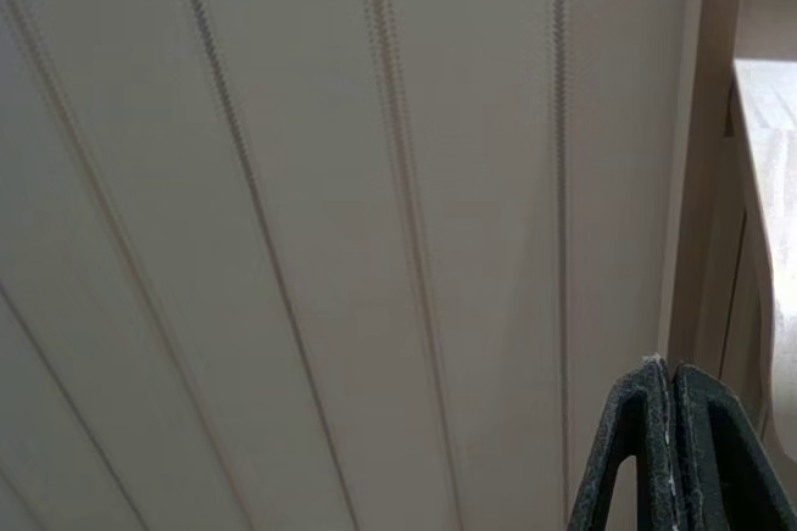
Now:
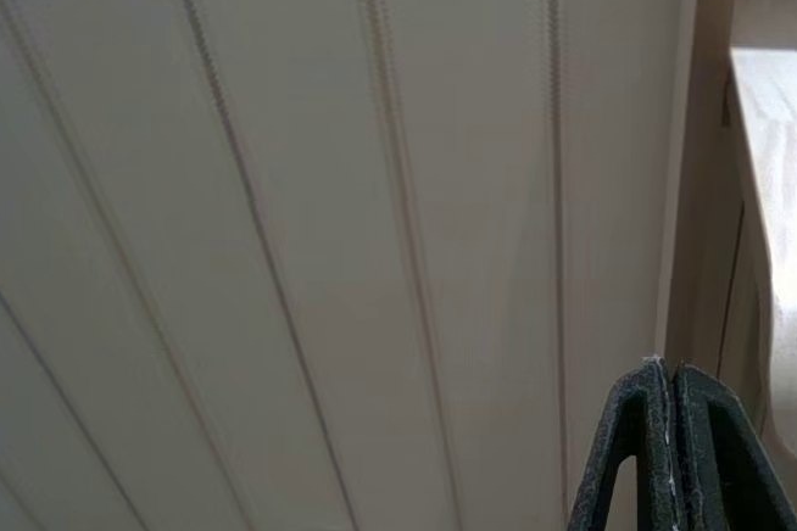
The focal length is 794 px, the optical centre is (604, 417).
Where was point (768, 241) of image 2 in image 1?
[769, 248]
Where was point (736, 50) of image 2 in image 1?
[739, 61]
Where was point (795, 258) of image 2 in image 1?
[795, 264]
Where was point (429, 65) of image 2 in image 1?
[436, 73]
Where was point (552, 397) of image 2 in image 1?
[555, 403]
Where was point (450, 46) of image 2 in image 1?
[456, 55]
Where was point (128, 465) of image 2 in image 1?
[132, 468]
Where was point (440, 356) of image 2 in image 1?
[443, 361]
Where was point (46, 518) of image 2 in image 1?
[50, 520]
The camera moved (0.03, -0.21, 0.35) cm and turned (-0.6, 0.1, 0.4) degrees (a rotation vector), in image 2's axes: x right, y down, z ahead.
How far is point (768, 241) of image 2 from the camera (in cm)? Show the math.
Same point in image 1: (769, 248)
Lens distortion: small
Corrected for the turn = (769, 248) rotated by (0.6, -0.1, -0.4) degrees = (767, 238)
Parallax in y = 238 - 241 = -3 px, too small to triangulate
Depth ≈ 31.3 cm
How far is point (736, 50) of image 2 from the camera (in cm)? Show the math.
Same point in image 1: (739, 61)
Lens distortion: small
Corrected for the turn = (739, 61) rotated by (0.6, -0.1, -0.4) degrees = (736, 50)
Parallax in x = 736 - 736 = 0 px, too small to triangulate
Depth ≈ 41.1 cm
